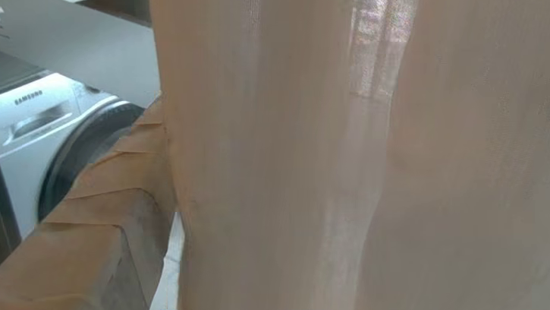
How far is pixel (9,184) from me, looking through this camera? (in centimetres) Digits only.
121.1
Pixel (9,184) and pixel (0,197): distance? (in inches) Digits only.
1.8
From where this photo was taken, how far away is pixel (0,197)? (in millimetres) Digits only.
1227
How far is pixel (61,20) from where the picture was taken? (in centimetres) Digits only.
41.4
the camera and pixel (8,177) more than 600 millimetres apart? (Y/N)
Y
